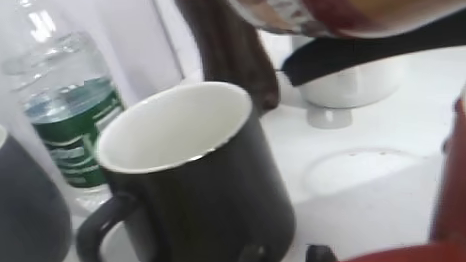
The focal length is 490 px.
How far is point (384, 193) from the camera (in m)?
0.24
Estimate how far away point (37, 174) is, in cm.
24.5
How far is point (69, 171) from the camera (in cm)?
25.8
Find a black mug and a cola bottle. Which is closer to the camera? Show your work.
Black mug: at (166, 199), depth ≈ 18.7 cm
Cola bottle: at (234, 57), depth ≈ 29.4 cm
Compare the depths: 18.7 < 29.4
Closer: black mug
